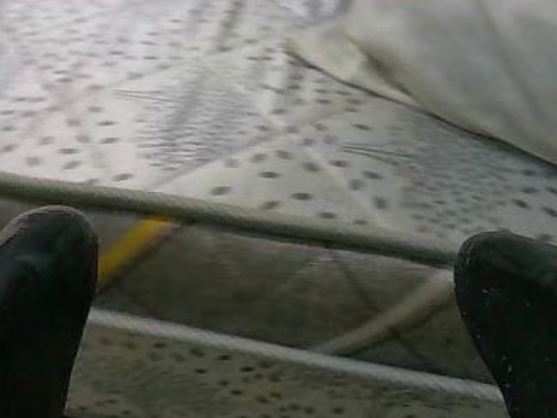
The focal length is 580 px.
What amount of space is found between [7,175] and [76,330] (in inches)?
9.58

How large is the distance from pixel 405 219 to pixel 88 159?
6.81 inches

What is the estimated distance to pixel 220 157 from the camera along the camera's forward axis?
12.58 inches

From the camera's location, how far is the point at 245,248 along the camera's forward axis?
0.947 feet

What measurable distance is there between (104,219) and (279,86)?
5.71 inches

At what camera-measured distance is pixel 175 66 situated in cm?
38.7

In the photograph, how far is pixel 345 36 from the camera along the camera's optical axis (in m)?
0.393

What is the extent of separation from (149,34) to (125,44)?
2.1 centimetres

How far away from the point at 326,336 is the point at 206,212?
8.8 centimetres

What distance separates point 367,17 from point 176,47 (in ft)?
0.440

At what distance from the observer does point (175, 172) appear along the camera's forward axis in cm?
31.0

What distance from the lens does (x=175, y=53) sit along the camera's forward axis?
0.400 meters

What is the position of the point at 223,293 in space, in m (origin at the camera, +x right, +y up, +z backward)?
(-0.029, -0.044, -0.298)

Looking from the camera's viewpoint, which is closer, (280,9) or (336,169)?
(336,169)

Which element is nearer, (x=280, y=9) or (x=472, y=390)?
(x=472, y=390)

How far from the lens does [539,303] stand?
0.079 metres

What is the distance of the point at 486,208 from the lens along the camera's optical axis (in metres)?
0.299

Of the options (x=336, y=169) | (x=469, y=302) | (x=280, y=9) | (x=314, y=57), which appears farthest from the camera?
(x=280, y=9)

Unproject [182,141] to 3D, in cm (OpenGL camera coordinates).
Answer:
(-5.5, 3.8, -32.9)

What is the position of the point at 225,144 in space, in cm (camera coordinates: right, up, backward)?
(-3.1, 3.6, -32.8)

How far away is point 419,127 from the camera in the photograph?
345 millimetres

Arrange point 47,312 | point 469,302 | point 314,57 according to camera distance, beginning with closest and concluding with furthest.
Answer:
point 47,312 < point 469,302 < point 314,57
